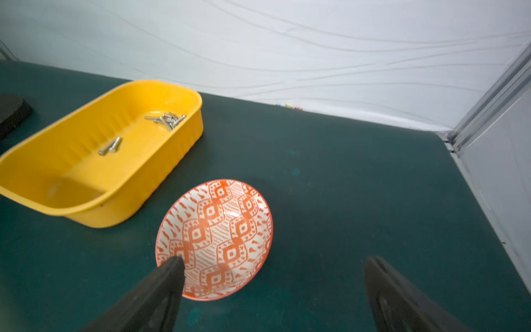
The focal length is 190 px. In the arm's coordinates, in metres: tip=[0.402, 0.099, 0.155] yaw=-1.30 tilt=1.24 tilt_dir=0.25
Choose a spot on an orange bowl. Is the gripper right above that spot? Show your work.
Orange bowl: pixel (219, 238)
Where the gripper would land: (261, 315)
Gap right in the image ≈ -0.056 m
Gap up in the image ≈ 0.071 m
Image right, in the arm's axes = (cos(yaw), sin(yaw)) = (cos(-1.30), sin(-1.30)) = (0.267, -0.964)
Image up, in the arm's axes = (-sin(yaw), cos(yaw)) = (0.964, 0.267)
Move = gap right · image right + gap up · image up = -0.056 · (0.267, -0.964) + 0.071 · (0.964, 0.267) = (0.053, 0.073) m
Target = tip + move = (0.402, 0.099) + (0.053, 0.073) = (0.455, 0.172) m
Length of the move = √(0.053² + 0.073²) = 0.090 m
Lined up (within 0.02 m)? 0.090 ≥ 0.02, so no
